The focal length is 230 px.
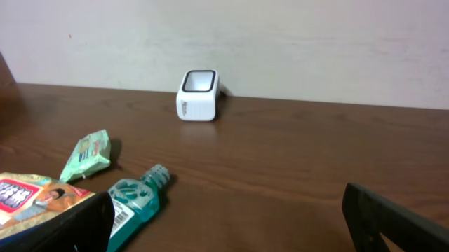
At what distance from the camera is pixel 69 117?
567mm

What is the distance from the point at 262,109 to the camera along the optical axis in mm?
553

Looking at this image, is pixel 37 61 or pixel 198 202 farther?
pixel 37 61

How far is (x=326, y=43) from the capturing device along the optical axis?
0.51 metres

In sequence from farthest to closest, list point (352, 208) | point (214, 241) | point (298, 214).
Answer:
point (298, 214)
point (214, 241)
point (352, 208)

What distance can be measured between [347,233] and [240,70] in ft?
1.43

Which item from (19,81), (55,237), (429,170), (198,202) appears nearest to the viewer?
(55,237)

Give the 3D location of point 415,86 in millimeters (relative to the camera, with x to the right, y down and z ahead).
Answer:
(429, -84, 500)

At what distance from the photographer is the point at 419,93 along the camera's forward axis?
0.50 metres

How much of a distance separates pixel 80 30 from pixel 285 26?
22.94 inches

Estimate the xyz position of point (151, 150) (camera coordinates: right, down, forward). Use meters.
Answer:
(-0.132, 0.049, 0.427)

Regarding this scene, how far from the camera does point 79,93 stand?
0.72m

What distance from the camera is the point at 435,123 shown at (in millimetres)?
454

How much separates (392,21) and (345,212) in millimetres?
526

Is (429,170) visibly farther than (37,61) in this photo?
No

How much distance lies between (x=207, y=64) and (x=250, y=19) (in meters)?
0.15

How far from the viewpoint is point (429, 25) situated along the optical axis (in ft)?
1.45

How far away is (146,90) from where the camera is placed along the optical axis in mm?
703

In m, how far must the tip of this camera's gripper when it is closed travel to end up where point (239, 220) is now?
0.21

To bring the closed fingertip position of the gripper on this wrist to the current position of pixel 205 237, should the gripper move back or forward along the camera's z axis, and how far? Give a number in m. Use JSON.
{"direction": "forward", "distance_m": 0.173}

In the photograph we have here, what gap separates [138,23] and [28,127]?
372mm

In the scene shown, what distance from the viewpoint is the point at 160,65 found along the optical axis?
648 mm

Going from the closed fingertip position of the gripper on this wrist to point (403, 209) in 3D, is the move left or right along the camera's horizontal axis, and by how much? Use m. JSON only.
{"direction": "right", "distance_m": 0.056}

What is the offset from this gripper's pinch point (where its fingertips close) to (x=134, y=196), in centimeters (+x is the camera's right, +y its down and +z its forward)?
(-10.8, 5.3, 18.4)

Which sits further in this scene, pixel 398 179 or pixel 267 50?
pixel 267 50

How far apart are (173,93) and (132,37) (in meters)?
0.19

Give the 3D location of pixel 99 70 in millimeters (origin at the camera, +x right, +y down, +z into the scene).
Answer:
(-392, -174, 719)
